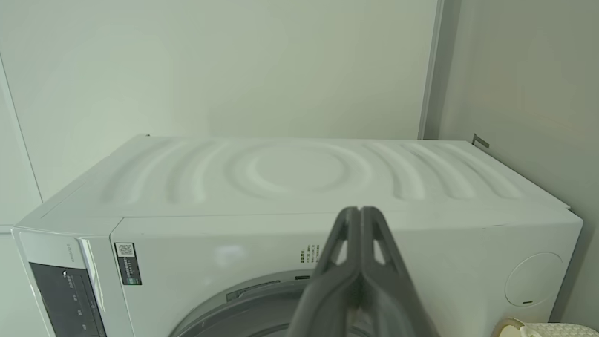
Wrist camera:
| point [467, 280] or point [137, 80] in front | Point [467, 280] |
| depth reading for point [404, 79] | 101.5 centimeters |
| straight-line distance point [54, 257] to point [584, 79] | 83.3 centimeters |
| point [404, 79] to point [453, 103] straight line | 15.0 centimeters |
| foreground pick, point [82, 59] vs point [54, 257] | Point [54, 257] |
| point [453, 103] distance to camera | 98.4 centimeters |
